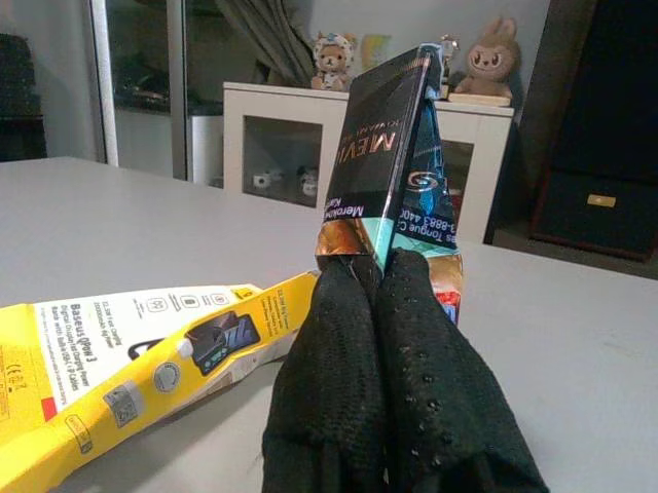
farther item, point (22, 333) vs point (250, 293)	point (250, 293)
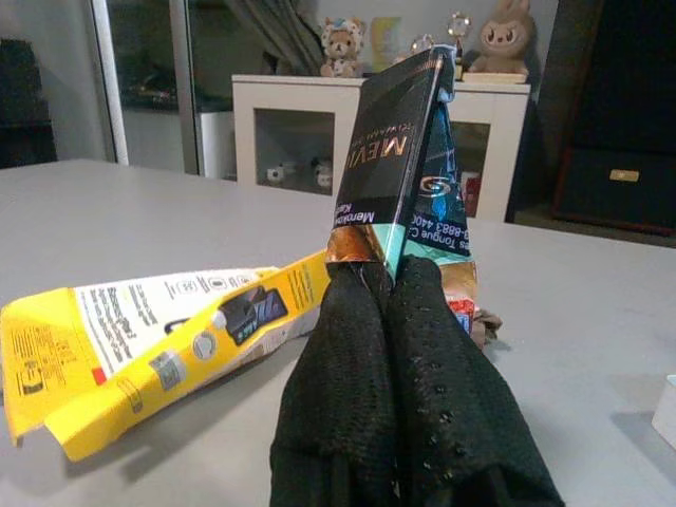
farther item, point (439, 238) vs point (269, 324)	point (269, 324)
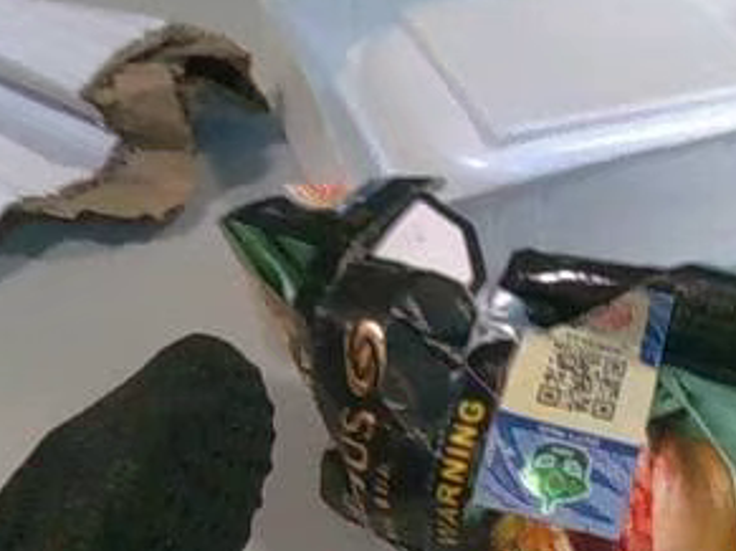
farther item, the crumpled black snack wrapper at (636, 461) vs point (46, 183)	point (46, 183)
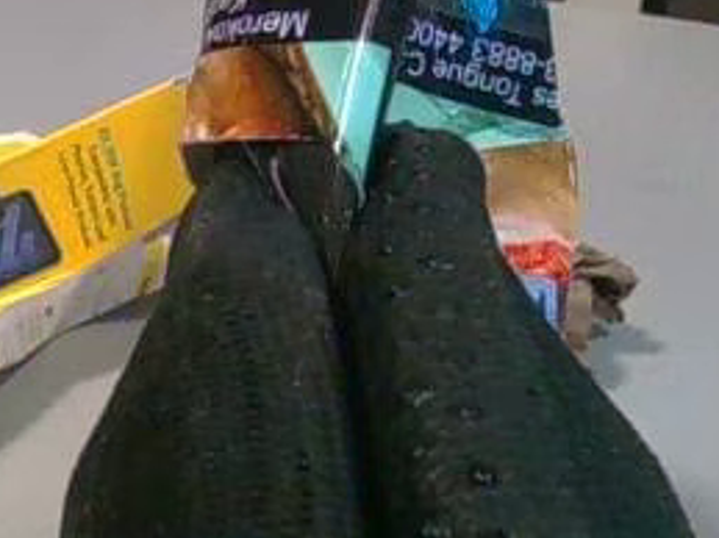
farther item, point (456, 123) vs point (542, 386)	point (456, 123)
